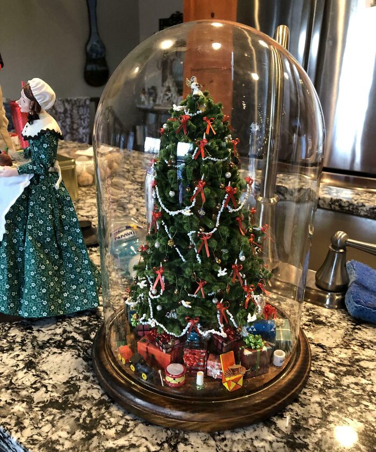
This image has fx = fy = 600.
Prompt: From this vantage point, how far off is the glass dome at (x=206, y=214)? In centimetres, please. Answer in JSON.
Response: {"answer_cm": 56}

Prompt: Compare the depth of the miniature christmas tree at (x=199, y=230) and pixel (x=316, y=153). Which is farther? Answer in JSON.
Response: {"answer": "pixel (x=316, y=153)"}

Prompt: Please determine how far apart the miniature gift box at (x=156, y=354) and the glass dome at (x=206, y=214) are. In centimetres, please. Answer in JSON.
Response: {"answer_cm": 14}

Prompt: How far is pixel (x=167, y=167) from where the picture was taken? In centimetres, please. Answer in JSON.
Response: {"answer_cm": 55}

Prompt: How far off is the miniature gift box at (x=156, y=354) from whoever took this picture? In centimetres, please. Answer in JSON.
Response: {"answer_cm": 58}

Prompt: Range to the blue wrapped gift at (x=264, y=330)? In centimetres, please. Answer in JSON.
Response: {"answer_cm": 61}

